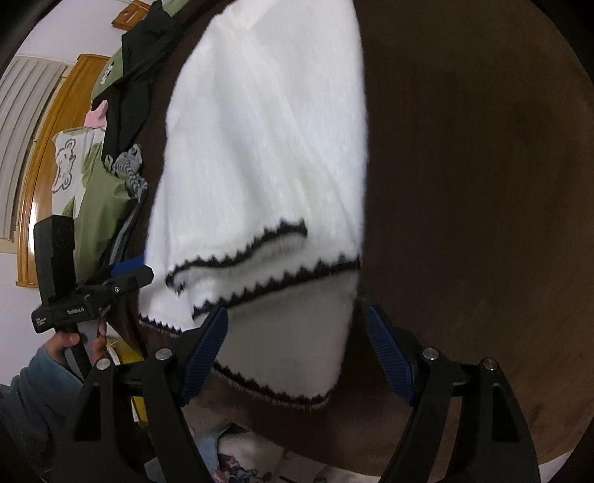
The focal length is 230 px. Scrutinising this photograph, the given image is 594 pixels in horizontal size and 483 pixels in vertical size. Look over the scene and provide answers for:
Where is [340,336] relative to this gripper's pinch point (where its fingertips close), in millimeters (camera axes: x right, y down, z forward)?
(32, 30, 28)

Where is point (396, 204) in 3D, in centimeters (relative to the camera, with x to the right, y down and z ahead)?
(7.0, -3.0, 14.6)

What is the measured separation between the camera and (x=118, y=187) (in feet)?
0.927

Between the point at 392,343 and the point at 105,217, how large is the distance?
0.443 metres

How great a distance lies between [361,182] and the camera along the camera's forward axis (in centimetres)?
15.5

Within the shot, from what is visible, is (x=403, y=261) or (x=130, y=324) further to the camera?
(x=130, y=324)

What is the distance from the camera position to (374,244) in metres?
0.153

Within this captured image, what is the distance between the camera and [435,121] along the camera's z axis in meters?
0.132

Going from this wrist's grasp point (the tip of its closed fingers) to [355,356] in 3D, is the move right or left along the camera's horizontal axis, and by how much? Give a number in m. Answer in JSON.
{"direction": "right", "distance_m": 0.044}

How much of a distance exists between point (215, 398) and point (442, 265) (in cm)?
28.8

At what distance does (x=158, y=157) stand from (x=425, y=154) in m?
0.415

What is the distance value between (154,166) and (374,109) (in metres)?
0.378

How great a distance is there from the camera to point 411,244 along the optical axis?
141 mm

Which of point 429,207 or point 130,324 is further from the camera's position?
point 130,324

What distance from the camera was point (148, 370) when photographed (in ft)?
0.196

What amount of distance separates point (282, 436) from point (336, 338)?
0.143 m

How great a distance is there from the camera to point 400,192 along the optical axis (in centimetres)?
14.5

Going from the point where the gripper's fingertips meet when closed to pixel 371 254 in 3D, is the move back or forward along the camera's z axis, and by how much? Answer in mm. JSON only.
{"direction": "forward", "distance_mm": 24}

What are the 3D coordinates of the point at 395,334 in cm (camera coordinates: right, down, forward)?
(4.3, 3.8, 8.7)

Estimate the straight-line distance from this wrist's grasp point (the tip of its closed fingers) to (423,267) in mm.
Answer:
88

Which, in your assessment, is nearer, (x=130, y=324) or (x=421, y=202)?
(x=421, y=202)

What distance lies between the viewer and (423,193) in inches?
5.42

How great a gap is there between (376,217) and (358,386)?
0.130 meters

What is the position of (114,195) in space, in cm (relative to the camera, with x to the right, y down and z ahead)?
(-30.6, -8.6, 28.3)

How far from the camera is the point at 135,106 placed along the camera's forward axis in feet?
1.341

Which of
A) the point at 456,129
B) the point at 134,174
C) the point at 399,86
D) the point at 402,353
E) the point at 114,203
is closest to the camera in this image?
the point at 402,353

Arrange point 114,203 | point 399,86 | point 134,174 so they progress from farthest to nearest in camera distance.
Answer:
1. point 134,174
2. point 114,203
3. point 399,86
